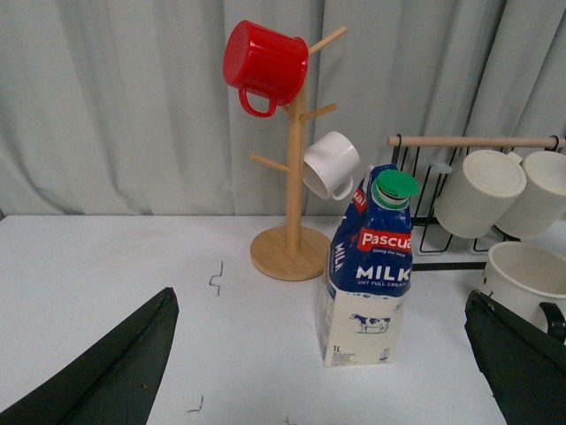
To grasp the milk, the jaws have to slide right.
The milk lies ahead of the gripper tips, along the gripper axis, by sixteen centimetres.
